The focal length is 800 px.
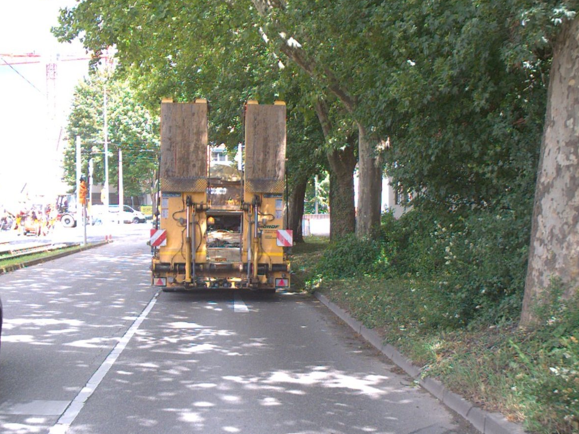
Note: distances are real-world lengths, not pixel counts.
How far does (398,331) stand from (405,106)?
8.66ft

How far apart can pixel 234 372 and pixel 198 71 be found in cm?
2708

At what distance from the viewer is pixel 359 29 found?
9068 mm

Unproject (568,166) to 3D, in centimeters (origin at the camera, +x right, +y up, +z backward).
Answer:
(240, 41, -701)

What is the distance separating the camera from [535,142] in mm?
7983

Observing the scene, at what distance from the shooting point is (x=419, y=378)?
756 cm

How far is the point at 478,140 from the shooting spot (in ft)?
28.8

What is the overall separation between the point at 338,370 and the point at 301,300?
6736 millimetres

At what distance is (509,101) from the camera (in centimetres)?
857

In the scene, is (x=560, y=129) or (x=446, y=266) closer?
(x=560, y=129)

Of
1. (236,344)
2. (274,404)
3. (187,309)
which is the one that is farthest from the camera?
(187,309)

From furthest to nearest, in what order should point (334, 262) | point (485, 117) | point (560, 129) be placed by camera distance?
1. point (334, 262)
2. point (485, 117)
3. point (560, 129)

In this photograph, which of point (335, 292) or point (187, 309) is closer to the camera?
point (187, 309)

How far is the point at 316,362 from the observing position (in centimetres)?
851

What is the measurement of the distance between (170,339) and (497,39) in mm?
5167

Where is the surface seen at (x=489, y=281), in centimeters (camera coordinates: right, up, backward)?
(208, -64, -841)

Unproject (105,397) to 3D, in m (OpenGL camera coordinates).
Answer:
(-1.56, -1.47, -6.70)

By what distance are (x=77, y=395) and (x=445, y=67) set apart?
452 cm

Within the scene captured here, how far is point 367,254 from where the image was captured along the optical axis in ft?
55.2

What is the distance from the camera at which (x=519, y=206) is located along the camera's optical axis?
8.31 meters

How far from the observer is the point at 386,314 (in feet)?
36.2

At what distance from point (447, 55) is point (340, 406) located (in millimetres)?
4206

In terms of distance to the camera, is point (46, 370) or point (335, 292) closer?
point (46, 370)
